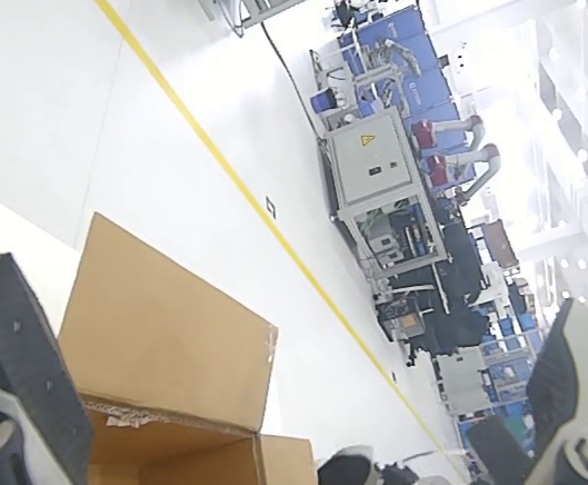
Does the spot at pixel (x=211, y=248) lie farther from the camera than the spot at pixel (x=358, y=189)?
No

Hey, which is nearer the camera, the spot at pixel (x=168, y=206) or the spot at pixel (x=243, y=160)?
Closer: the spot at pixel (x=168, y=206)

Identify whichever of the spot at pixel (x=51, y=288) and the spot at pixel (x=539, y=155) lies farther from the camera.
I'd go with the spot at pixel (x=539, y=155).

Find the distance between the spot at pixel (x=395, y=323) and the camera.
I'd estimate 5.21m.

